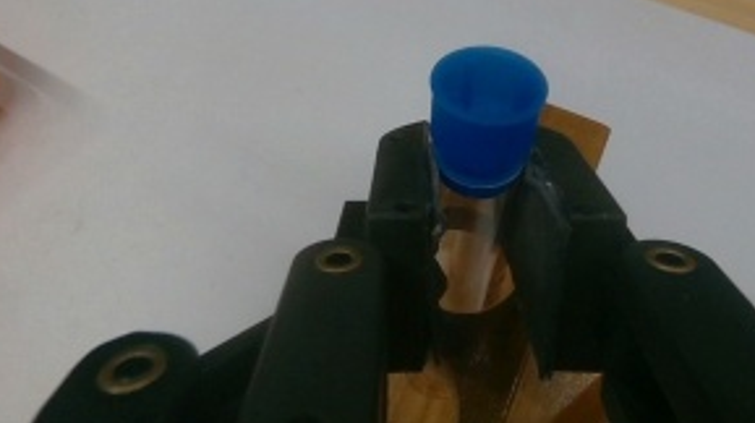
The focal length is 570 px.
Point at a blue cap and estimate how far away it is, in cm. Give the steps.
Pixel: (487, 82)
Edge pixels: (432, 122), (536, 122)
Apparent size = 536 − 432 = 104 px
Real size ≈ 1.3 cm
Distance = focal length × real size / apparent size = 570 × 1.3 / 104 = 7.1 cm
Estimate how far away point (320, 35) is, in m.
0.272
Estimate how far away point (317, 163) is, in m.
0.224
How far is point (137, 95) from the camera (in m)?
0.244
